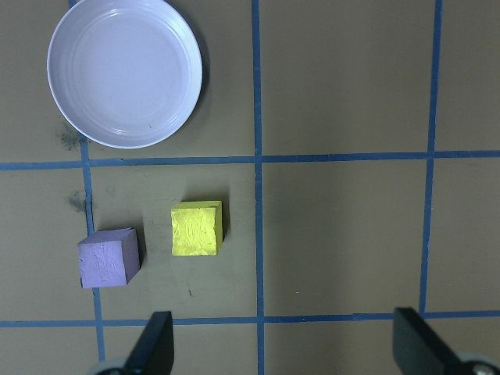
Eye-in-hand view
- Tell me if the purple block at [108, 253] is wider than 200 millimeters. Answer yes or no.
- no
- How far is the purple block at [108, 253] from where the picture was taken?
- 46.2 centimeters or so.
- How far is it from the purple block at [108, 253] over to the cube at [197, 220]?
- Around 12.2 centimeters, point to point.
